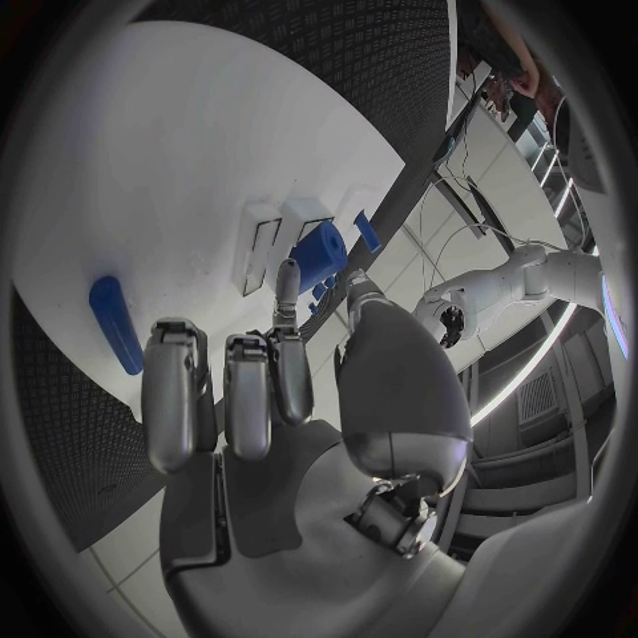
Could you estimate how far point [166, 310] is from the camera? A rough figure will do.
Approximately 8 cm.
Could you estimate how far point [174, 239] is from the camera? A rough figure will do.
Approximately 6 cm.
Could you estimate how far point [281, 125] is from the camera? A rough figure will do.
Approximately 7 cm.
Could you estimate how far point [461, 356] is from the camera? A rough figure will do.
Approximately 121 cm.
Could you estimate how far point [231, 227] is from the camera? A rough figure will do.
Approximately 9 cm.
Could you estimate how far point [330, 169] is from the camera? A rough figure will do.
Approximately 12 cm.
